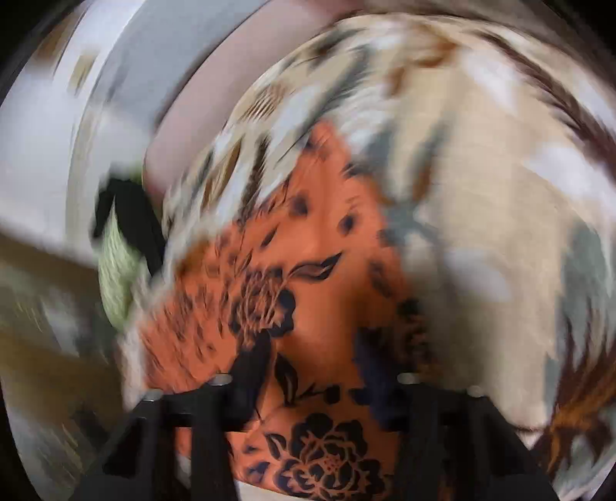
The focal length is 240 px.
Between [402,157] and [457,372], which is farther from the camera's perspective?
[402,157]

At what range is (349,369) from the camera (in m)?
0.105

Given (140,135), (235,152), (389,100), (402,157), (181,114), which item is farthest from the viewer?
(140,135)

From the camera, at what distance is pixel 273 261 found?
17.1 centimetres

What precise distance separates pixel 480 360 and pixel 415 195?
100 mm

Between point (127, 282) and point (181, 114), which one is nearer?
point (181, 114)

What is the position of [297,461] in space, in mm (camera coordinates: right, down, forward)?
(-9, 112, 106)

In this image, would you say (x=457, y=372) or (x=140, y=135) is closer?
(x=457, y=372)

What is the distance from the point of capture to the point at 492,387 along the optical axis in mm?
70

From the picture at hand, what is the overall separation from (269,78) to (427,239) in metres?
0.498

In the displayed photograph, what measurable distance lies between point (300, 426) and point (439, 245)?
0.125m

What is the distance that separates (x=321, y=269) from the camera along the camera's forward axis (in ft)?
0.438

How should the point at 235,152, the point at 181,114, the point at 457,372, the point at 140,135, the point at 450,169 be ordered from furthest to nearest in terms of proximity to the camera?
the point at 140,135, the point at 181,114, the point at 235,152, the point at 450,169, the point at 457,372

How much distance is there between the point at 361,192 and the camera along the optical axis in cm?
12.6

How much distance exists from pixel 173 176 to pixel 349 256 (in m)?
0.655

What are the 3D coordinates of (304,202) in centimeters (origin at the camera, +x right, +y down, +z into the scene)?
(-0.5, -4.9, 16.6)

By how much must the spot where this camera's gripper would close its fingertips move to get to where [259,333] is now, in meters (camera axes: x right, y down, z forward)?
(-0.037, 0.006, 0.026)

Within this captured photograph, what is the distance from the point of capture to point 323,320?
0.121 metres

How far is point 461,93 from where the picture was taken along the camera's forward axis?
104 mm

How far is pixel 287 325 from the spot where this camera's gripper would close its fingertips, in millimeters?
19

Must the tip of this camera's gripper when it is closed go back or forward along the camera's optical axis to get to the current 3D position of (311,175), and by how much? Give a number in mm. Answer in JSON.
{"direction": "forward", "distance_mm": 31}

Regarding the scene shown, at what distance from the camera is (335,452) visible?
3.75 inches

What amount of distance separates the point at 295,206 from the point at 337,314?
93 mm

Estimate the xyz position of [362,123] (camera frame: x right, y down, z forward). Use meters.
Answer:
(0.047, -0.134, 0.184)

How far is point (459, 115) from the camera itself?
0.106 meters

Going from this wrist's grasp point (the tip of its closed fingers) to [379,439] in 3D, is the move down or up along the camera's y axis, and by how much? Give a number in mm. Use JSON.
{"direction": "down", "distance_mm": 40}

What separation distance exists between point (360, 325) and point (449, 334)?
0.144 feet
